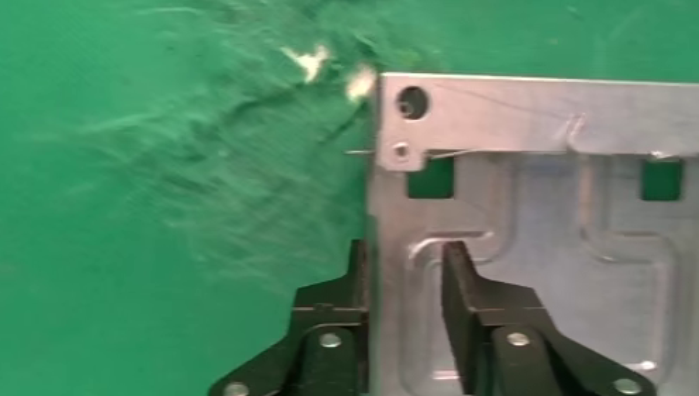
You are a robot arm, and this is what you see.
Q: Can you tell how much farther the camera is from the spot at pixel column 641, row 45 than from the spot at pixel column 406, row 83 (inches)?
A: 1.2 inches.
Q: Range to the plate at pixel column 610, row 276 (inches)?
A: 6.9 inches.
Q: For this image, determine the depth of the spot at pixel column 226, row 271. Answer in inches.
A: 6.6 inches.
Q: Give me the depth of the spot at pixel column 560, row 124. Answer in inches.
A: 6.0 inches.
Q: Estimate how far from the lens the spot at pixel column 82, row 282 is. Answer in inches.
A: 6.4 inches.
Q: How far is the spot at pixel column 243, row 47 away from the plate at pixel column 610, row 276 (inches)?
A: 4.8 inches.
